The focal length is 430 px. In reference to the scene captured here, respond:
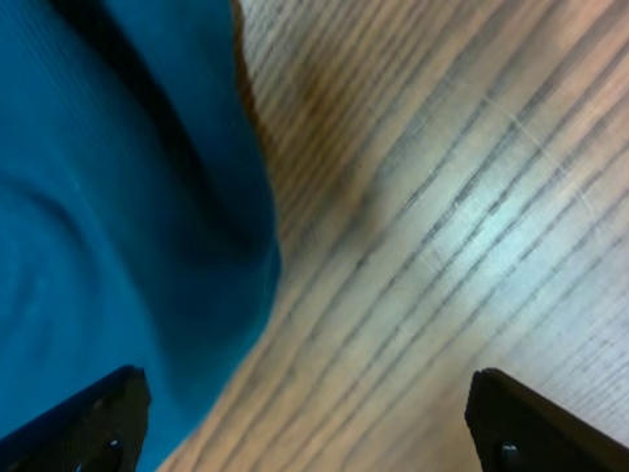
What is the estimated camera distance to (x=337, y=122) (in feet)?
0.38

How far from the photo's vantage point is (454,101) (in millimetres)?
114

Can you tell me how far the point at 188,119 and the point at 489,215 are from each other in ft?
0.30

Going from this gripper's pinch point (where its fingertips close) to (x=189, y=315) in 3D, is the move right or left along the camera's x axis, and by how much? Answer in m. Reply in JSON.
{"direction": "left", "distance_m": 0.039}

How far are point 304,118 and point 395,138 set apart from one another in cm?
2.5

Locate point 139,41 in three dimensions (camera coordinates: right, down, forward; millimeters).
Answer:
(-44, -49, 105)

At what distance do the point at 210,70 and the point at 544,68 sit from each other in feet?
0.29

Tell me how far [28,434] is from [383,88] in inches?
4.10

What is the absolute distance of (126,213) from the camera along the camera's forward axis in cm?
12.2

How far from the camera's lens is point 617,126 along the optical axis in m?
0.12

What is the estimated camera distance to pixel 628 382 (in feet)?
0.52

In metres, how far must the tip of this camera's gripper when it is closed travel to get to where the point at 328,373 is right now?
0.06

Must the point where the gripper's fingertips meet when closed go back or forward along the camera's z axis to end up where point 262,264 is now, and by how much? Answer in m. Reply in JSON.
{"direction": "forward", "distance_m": 0.037}

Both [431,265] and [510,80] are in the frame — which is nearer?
[510,80]

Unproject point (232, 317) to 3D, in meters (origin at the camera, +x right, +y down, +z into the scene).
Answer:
(-0.027, 0.027, 0.138)

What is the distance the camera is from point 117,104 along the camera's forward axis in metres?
0.11

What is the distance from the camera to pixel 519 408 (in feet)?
0.24

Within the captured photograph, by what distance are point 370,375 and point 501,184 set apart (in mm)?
79

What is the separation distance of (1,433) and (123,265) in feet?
0.31

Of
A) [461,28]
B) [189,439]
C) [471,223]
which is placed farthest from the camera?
[189,439]

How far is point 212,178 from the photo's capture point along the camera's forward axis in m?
0.12

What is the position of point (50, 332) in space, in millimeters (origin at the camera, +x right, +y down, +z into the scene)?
(-89, 32, 140)

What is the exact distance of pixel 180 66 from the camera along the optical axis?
108 mm

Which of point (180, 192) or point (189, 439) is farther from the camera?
point (189, 439)

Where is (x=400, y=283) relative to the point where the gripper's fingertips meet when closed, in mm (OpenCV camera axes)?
(29, -19, 42)

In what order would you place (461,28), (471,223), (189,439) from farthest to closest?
(189,439), (471,223), (461,28)

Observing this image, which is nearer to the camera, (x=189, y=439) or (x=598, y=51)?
(x=598, y=51)
